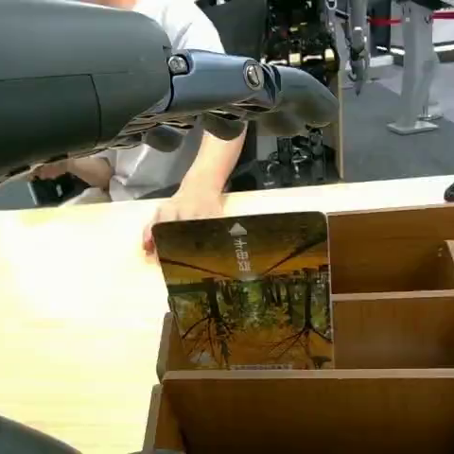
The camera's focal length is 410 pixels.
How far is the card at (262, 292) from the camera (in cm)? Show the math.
Actual size ≈ 5.0 cm
Endpoints: (167, 298), (329, 289)
Size in the image = √((329 - 167)² + (298 - 289)²) = 162 px
Distance from the camera = focal length · actual size / size in the image = 410 · 5.0 / 162 = 12.7 cm
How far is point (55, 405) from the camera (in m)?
0.266
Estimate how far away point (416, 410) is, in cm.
11.1
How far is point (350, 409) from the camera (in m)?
0.115
